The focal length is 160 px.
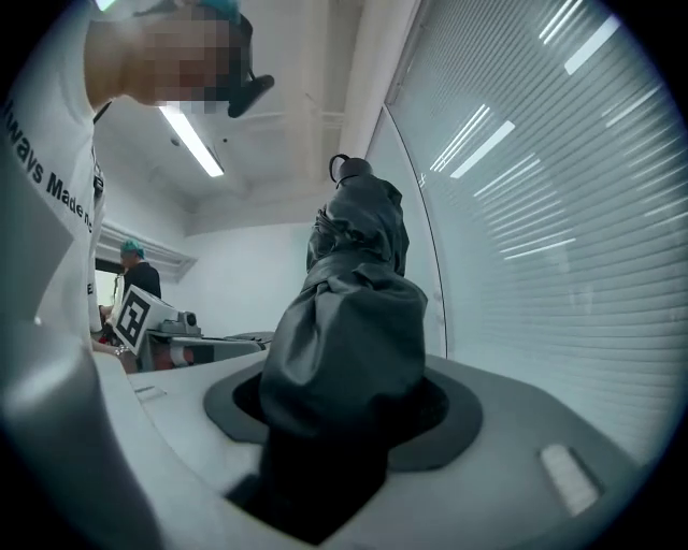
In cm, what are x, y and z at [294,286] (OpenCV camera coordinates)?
(-77.3, 21.4, 250.9)

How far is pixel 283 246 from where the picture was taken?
101.94 inches

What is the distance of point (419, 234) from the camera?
71.5 cm

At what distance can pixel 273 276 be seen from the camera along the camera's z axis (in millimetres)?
2507

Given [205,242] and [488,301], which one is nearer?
[488,301]

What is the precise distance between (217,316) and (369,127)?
3.304 m

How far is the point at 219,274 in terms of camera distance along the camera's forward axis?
2441mm

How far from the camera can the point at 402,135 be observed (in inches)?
27.43

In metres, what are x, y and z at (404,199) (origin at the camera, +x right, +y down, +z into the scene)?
(0.334, -0.398, 0.803)

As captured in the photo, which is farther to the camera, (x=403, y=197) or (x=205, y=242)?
(x=205, y=242)

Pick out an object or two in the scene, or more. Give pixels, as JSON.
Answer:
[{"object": "dark folded cloth", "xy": [350, 323]}]

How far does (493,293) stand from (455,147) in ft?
1.665

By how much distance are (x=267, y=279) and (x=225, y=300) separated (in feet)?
2.798

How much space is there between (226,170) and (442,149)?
2.956 metres

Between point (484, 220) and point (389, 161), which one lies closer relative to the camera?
point (484, 220)

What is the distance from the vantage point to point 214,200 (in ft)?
8.744

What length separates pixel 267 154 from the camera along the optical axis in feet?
6.957

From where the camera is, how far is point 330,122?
5.489 ft
